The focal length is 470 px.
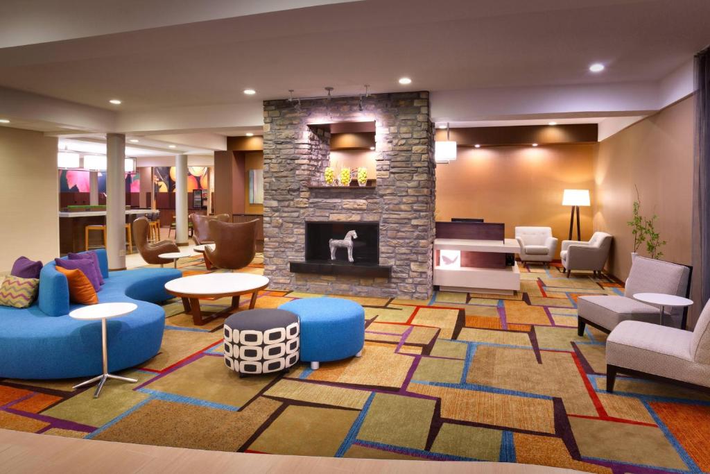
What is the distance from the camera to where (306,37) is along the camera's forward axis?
13.7ft

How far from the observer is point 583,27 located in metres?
3.94

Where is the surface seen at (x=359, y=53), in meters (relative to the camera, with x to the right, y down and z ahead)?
(0.04, -1.80, 4.63)

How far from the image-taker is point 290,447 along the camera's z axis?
8.45 feet

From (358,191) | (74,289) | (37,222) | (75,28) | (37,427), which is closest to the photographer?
(37,427)

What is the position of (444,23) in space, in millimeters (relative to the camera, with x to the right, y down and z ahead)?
(721, -1728, 3832)

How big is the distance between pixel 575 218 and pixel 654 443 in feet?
26.1

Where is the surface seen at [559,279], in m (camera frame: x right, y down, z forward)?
(3.46, 0.72, 8.01)

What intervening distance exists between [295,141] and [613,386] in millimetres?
4949

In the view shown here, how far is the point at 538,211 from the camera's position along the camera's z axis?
33.0 ft

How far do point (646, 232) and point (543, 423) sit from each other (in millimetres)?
4547

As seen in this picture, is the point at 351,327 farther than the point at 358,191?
No

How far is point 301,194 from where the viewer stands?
6777 millimetres

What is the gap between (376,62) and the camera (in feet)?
16.2

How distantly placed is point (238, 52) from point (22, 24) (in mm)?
1757

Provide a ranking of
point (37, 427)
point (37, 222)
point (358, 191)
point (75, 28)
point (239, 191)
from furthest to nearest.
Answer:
point (239, 191)
point (37, 222)
point (358, 191)
point (75, 28)
point (37, 427)

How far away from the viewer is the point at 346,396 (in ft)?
10.7

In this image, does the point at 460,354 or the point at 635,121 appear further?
the point at 635,121

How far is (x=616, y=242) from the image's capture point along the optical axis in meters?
7.87

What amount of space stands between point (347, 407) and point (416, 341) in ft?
5.11

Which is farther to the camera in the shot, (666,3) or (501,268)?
(501,268)

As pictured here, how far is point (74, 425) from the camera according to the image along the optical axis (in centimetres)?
283

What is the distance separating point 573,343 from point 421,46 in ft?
10.3
